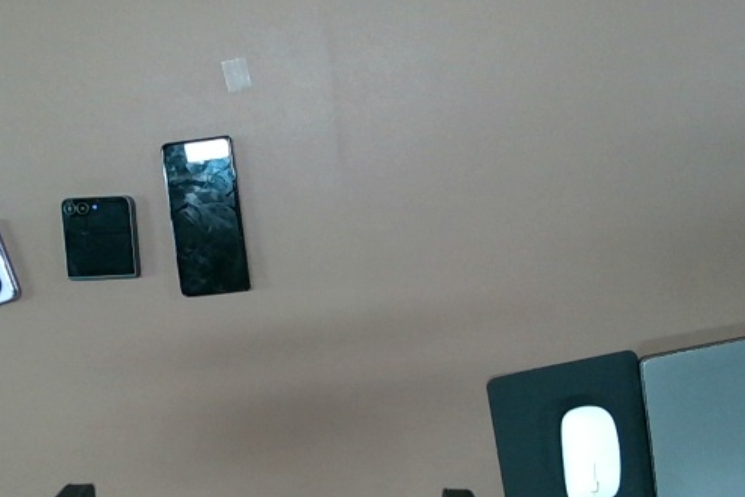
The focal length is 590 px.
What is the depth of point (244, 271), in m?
0.605
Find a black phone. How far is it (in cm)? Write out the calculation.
Position in the image: (98, 224)
Edges: (98, 196), (103, 278)
Apparent size = sqrt((103 - 98)^2 + (278 - 196)^2) = 82 px
Physical size: about 8.3 cm
Depth = focal length * physical size / apparent size = 590 * 8.3 / 82 = 59.7 cm
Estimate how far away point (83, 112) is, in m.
0.588
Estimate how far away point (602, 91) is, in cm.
57.9
